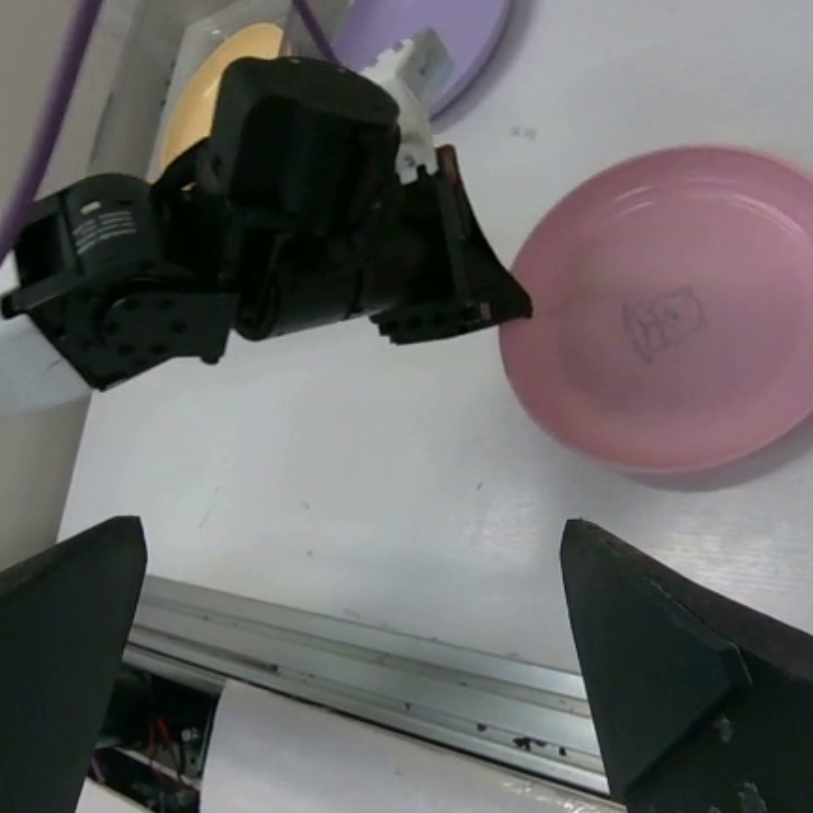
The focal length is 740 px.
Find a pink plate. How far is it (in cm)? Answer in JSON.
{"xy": [694, 281], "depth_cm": 44.1}
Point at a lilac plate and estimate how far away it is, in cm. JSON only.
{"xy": [363, 28], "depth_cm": 69.8}
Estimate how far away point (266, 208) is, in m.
0.299
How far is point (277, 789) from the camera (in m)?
0.539
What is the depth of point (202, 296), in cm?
29.8
